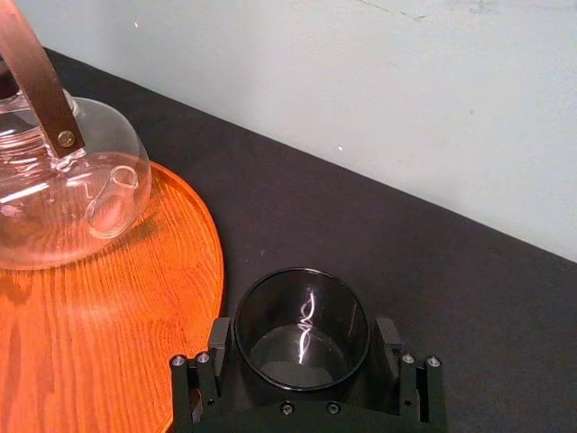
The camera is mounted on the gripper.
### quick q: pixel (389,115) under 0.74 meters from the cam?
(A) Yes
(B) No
(A)

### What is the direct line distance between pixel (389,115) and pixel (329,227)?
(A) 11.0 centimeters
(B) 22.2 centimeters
(A)

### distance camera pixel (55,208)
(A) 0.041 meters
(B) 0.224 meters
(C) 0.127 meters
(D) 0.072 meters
(B)

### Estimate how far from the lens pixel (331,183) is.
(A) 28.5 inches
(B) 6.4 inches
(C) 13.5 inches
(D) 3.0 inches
(C)

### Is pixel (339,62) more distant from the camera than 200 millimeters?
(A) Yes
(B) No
(A)

